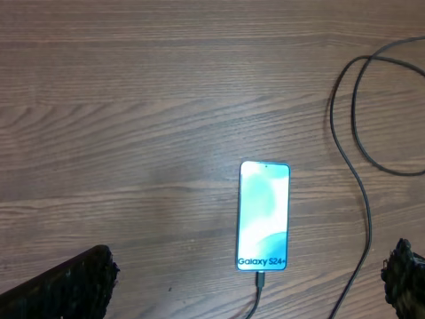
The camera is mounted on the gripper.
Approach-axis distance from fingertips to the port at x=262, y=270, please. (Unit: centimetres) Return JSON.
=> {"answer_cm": 23.7}
